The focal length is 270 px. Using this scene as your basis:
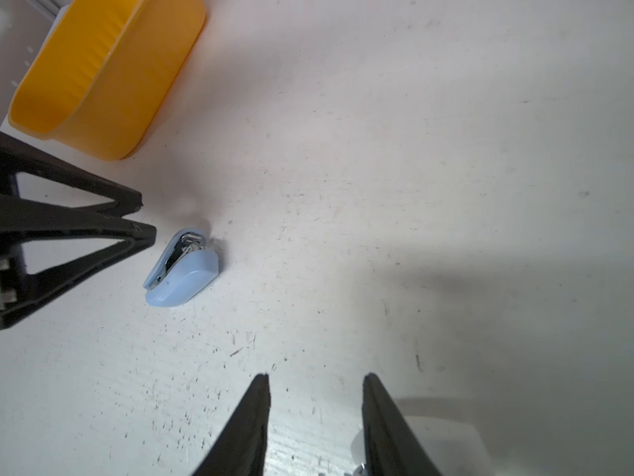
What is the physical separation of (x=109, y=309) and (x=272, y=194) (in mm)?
183

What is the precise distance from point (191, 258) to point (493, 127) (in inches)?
8.68

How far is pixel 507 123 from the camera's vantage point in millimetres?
167

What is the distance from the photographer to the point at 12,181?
0.461ft

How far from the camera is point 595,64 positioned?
159mm

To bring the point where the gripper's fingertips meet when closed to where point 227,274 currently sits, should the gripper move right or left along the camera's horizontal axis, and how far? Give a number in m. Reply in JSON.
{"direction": "left", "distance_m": 0.069}

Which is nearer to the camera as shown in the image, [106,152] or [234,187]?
[234,187]

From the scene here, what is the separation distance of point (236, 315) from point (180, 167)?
0.159 meters

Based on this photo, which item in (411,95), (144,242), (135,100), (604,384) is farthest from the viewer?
(135,100)

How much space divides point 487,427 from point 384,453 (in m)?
0.099

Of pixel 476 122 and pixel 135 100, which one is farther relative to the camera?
pixel 135 100

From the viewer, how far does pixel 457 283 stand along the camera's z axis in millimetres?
153

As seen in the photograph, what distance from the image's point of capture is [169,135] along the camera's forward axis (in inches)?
11.37

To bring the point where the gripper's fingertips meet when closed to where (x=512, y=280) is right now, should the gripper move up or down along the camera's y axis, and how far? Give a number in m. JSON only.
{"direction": "up", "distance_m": 0.028}

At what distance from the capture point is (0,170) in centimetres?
13.4

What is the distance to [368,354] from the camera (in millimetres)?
159

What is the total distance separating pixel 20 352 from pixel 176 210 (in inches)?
8.78

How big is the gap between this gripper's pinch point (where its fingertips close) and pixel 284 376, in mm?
88

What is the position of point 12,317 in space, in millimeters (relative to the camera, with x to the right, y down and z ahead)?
(-151, 37, 131)

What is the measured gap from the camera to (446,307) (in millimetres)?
152

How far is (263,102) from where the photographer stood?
0.250 metres

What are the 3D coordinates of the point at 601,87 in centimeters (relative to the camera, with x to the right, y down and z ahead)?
(16.5, -8.2, 15.4)

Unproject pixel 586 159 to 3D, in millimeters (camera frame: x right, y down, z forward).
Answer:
(148, -40, 147)

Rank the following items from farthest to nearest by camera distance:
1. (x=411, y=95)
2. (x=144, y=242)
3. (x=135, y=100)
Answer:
(x=135, y=100) > (x=411, y=95) > (x=144, y=242)

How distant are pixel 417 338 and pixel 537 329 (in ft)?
0.188

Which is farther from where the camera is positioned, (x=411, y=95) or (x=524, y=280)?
(x=411, y=95)

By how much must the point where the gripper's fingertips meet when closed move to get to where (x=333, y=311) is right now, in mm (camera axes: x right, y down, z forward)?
(13, -4, 78)
